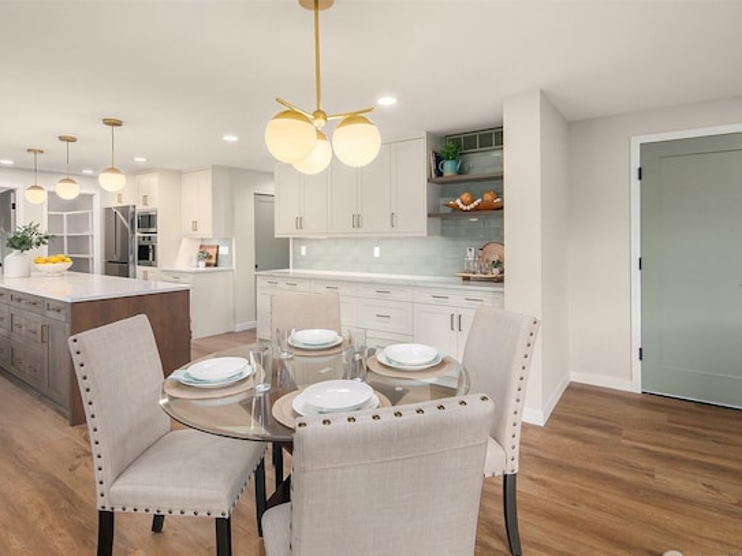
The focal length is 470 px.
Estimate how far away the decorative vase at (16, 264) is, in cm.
474.6
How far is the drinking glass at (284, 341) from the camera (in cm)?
227.0
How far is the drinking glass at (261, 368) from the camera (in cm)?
196.5
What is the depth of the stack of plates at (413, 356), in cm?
209.6
